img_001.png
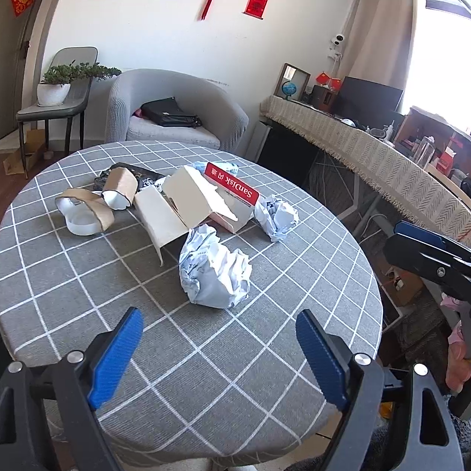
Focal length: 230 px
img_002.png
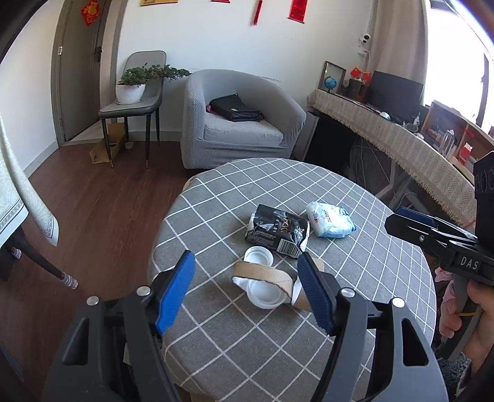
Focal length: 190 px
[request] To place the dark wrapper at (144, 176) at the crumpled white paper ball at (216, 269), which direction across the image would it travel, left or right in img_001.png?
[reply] right
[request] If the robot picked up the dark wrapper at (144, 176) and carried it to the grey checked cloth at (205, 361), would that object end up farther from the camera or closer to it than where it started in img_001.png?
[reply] closer
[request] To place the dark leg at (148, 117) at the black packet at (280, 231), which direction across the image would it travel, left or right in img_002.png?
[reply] right
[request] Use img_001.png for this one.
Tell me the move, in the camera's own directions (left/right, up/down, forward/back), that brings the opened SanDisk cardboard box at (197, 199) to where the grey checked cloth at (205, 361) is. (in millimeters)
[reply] 8 mm right / 111 mm down / 42 mm back
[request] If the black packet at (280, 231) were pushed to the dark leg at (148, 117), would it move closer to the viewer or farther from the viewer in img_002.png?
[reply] farther
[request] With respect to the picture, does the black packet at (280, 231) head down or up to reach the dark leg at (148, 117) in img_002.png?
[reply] up
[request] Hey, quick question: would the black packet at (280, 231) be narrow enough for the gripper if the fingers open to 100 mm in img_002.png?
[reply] yes
